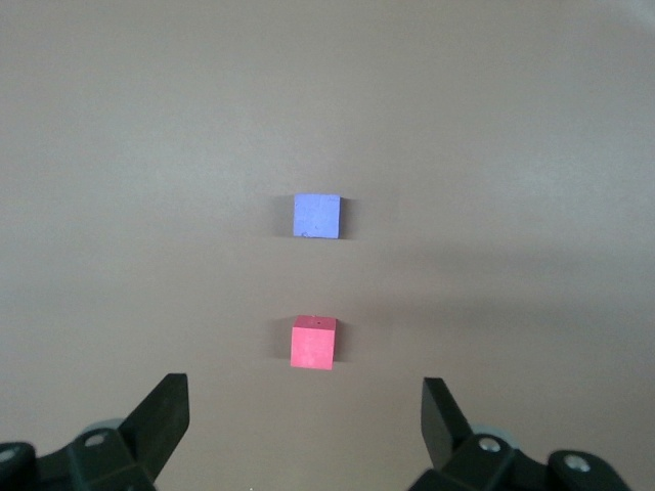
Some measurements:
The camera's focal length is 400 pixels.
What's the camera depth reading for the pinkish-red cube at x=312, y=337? 22.1 in
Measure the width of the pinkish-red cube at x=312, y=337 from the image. 2.3 in
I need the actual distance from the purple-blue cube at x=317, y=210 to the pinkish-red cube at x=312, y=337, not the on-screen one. 7.0 in
